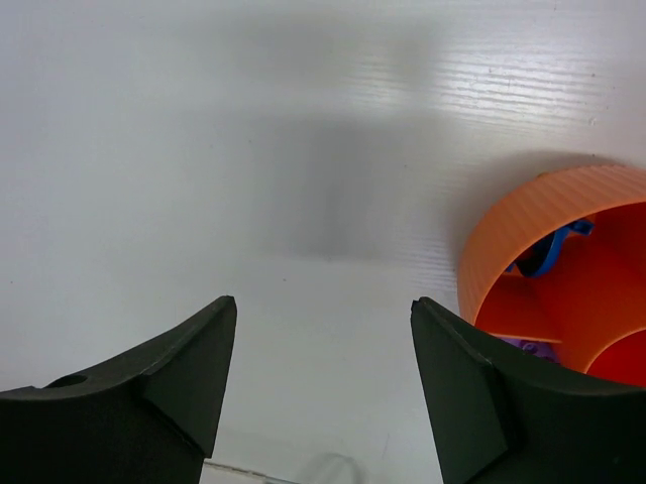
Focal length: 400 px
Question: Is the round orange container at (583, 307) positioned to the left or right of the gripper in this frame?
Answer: right

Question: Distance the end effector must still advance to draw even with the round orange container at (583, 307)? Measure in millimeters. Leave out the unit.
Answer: 17

